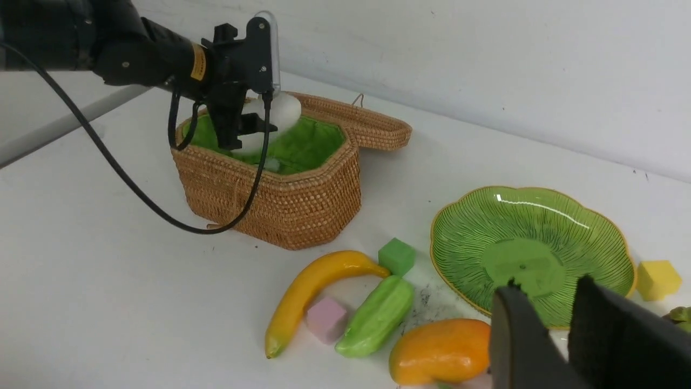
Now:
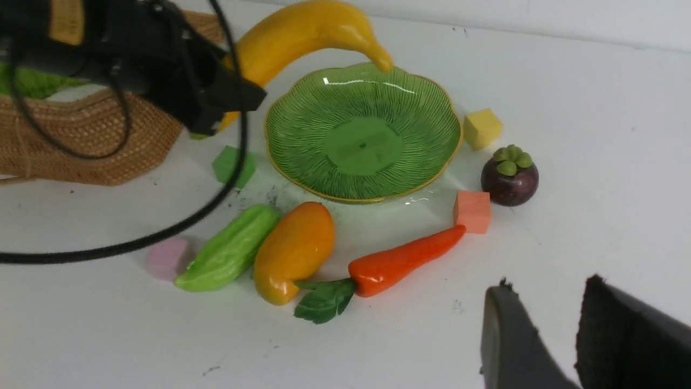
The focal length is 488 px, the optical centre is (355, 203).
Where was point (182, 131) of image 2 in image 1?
[355, 215]
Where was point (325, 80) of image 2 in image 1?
[498, 196]
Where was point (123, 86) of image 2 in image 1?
moved
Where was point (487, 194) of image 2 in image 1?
hidden
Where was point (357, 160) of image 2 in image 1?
[515, 279]
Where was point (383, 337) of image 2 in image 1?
out of view
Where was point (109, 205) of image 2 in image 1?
[283, 265]
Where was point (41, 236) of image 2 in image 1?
[224, 278]
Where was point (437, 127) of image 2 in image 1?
[606, 266]
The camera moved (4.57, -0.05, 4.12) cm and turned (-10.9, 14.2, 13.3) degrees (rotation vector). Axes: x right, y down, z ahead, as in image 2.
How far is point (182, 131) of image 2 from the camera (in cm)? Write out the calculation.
Match in image 1: (355, 215)
Lens distortion: small
Without the rotation = (355, 215) rotated by (10.9, -14.2, -13.3) degrees = (223, 135)
Parallax in x = 223 - 182 = 41 px
Pixels from centre = 223 - 355 = -132 px
Depth = (focal length × move right - pixels from centre × move ahead) / parallax = (488 × 4.57 - (-132) × 4.12) / 41 = (2230.16 - (-543.84)) / 41 = 2774 / 41 = 67.7 cm
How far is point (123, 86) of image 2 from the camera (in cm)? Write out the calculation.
Match in image 1: it moved, so can't triangulate
Depth ≈ 32.9 cm
